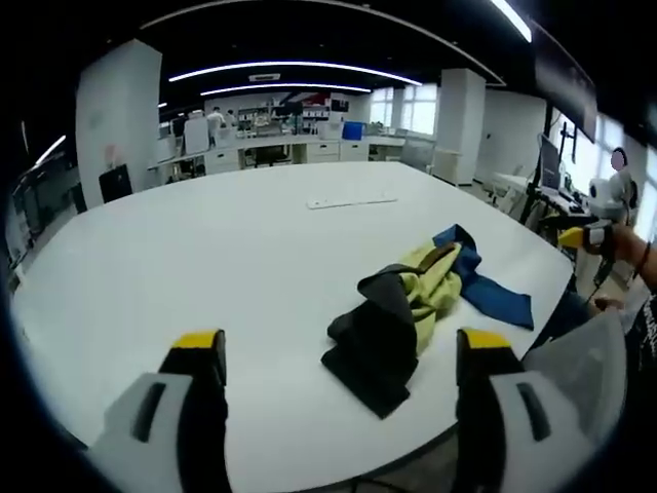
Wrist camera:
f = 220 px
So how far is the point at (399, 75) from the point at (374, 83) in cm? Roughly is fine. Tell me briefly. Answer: Close to 145 cm.
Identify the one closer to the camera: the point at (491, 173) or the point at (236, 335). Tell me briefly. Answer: The point at (236, 335) is closer.
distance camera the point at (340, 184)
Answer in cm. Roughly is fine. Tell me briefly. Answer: It's about 82 cm away.
